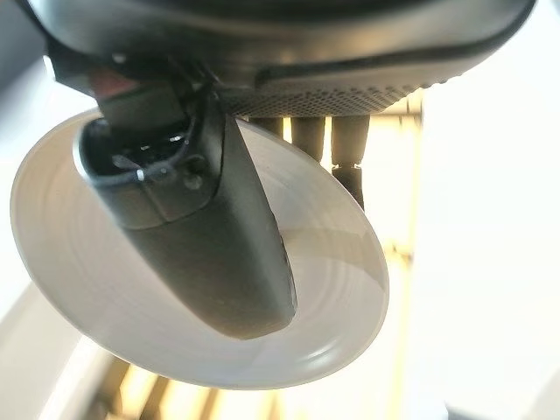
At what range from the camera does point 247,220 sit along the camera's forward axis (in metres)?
0.062

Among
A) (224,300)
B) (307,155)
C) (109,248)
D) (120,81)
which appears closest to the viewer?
(120,81)

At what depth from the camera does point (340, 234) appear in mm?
120

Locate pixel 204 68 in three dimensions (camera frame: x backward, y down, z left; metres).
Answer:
(-0.050, -0.029, 0.014)

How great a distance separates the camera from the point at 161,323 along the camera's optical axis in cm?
17.2

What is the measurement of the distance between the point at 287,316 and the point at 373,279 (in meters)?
0.059

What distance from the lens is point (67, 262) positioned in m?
0.141

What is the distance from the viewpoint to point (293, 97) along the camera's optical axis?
0.066 metres

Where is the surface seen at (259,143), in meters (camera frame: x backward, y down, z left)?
(-0.101, -0.029, 0.008)

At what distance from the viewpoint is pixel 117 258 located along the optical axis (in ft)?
0.490

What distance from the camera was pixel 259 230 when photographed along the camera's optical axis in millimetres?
68

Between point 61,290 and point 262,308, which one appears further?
point 61,290

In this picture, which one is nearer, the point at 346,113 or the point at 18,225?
the point at 346,113

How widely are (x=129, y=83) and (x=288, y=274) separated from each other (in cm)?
6.8

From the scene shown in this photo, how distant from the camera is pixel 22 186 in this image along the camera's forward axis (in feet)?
0.348

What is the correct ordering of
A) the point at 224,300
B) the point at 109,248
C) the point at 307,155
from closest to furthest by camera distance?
the point at 224,300 → the point at 307,155 → the point at 109,248

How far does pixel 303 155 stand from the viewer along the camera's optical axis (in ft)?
0.329

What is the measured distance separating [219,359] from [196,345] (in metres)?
0.018

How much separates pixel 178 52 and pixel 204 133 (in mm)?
14

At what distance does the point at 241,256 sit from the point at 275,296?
0.024 metres

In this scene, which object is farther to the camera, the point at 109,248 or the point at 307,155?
the point at 109,248

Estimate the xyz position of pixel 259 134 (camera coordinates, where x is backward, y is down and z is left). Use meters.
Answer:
(-0.103, -0.033, 0.008)

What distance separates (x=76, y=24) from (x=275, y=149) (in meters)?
0.069
